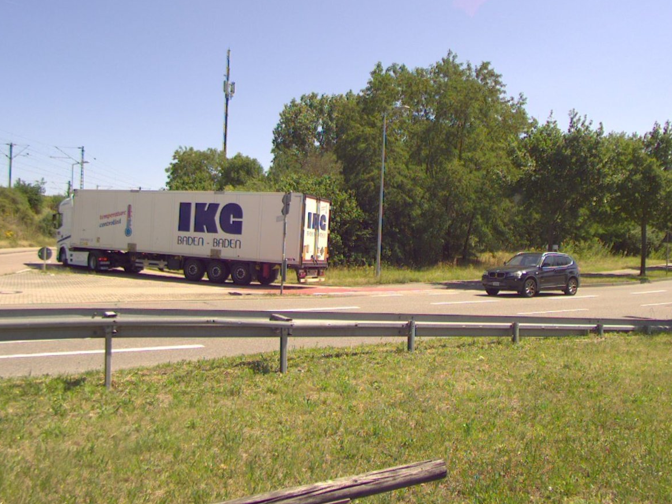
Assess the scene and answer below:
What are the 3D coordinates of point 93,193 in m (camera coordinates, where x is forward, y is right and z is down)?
(28.17, -12.15, -2.84)

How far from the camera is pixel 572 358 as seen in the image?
7546 millimetres

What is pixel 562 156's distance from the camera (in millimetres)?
27192

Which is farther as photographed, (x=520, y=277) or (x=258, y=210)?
(x=258, y=210)

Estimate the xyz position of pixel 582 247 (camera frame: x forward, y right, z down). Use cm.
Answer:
(4911, 2101, -38)

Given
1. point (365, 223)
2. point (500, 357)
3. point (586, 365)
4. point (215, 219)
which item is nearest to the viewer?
point (586, 365)

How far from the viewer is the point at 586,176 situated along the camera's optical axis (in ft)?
97.9

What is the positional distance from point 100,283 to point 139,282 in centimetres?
158

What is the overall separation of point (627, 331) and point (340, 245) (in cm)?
2406

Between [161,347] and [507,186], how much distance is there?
907 inches

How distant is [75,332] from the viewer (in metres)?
5.95

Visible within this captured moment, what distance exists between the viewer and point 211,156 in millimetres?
51436

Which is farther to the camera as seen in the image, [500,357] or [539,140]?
[539,140]

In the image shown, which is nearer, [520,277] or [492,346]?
[492,346]

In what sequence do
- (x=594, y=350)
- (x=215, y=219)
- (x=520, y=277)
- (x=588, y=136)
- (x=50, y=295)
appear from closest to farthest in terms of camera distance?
(x=594, y=350) → (x=50, y=295) → (x=520, y=277) → (x=215, y=219) → (x=588, y=136)

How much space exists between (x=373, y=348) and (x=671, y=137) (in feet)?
114

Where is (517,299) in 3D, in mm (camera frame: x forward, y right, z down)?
(18323, 5786, 1462)

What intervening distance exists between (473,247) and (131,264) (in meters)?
24.2

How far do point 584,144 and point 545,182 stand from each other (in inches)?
93.3

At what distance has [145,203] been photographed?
26.8 meters

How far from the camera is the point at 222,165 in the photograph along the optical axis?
4600 centimetres

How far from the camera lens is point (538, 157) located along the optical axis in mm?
29013

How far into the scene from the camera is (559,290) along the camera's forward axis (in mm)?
23241
